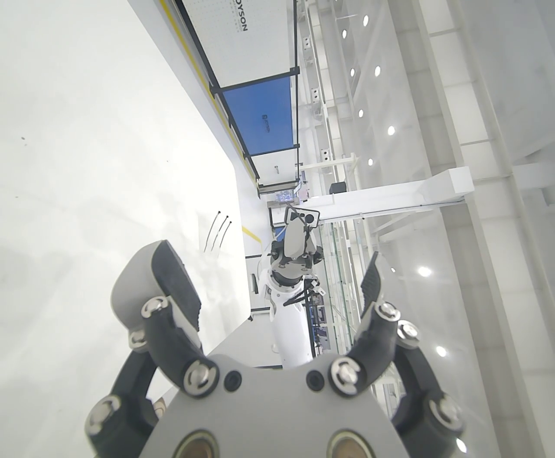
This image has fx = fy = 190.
For the bench located at (86, 129) and point (261, 127), whose distance to the camera is larger? Reply in plain English.
=> Point (261, 127) is the more distant one.
Next: point (404, 59) or point (246, 220), which is closer to the camera? Reply in plain English.
=> Pretty sure it's point (246, 220).
Which of point (46, 430) and point (298, 181) is at the greater distance from the camera? Reply in plain English.
=> It would be point (298, 181).
Could you estimate how far point (402, 236) is from the camera? Reply in plain English.
=> I'd say 3.69 m.
